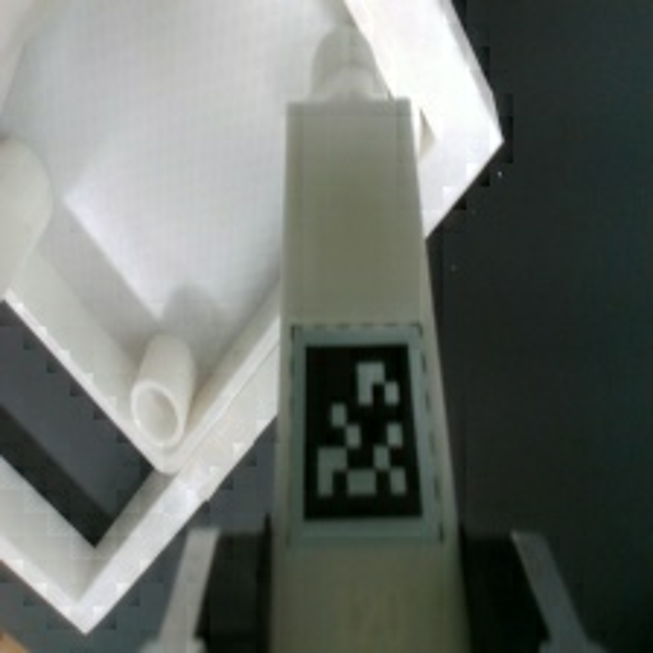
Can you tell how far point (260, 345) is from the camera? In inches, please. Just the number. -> 10.0
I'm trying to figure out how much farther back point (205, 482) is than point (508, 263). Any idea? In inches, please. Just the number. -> 2.0
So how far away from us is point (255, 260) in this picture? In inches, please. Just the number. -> 10.5
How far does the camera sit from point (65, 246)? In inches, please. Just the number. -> 10.9
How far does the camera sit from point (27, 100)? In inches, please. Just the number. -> 9.6
